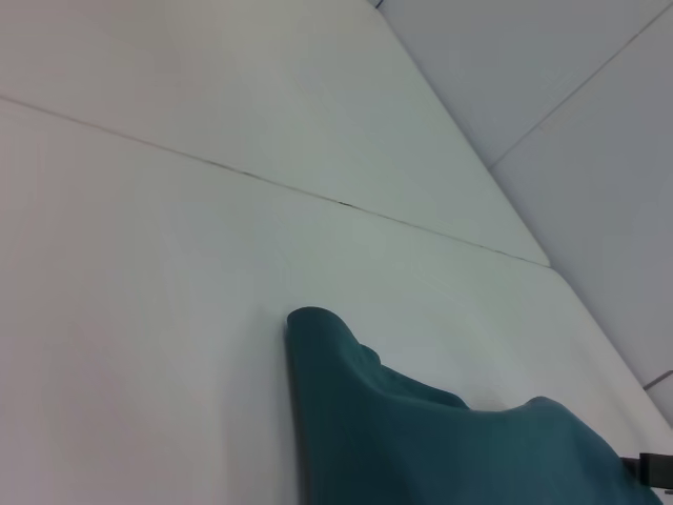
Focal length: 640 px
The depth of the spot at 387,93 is 86 centimetres.
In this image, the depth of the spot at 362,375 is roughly 32 centimetres.
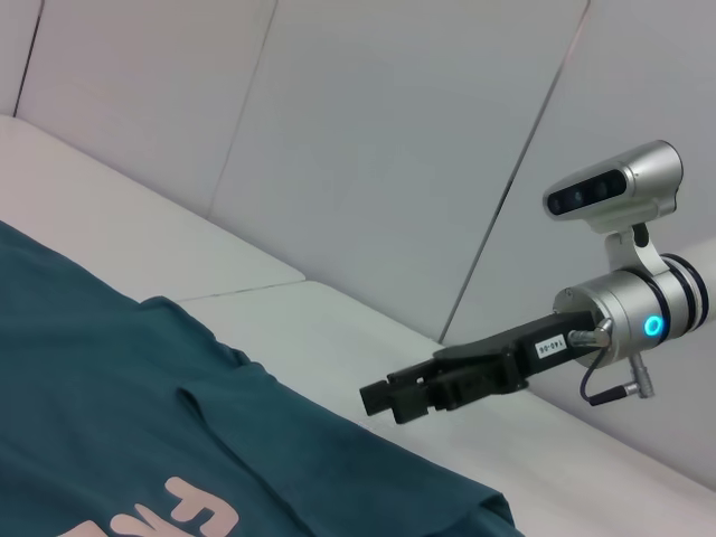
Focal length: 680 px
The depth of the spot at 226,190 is 95 centimetres.
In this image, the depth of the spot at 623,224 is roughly 49 centimetres.
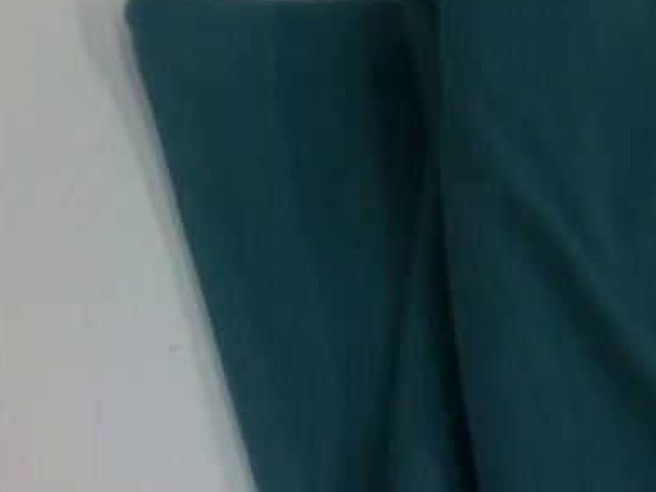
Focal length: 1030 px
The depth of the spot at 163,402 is 21 centimetres.
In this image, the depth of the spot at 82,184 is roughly 22 centimetres.
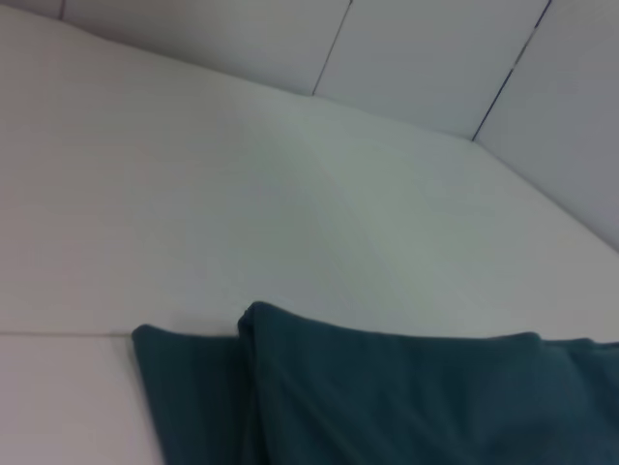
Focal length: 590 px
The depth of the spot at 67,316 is 34 centimetres.
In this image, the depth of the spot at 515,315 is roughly 58 centimetres.
